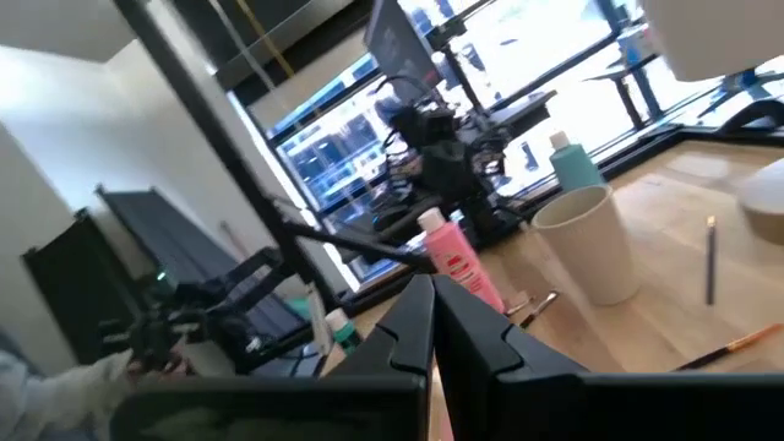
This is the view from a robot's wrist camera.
To get the pink bottle at (453, 256) to the position of the thin dark-handled paintbrush at (741, 343), move it in camera terms 18.9 cm to the right, 4.8 cm down and 19.7 cm back.
Moving the thin dark-handled paintbrush over to the white cap at (431, 219) requires a horizontal shift in the frame to the left.
toward the thin dark-handled paintbrush, the camera-relative depth direction for the white cap at (431, 219): closer
The vertical direction in the picture that takes the thin dark-handled paintbrush to the white cap at (431, 219) is up.
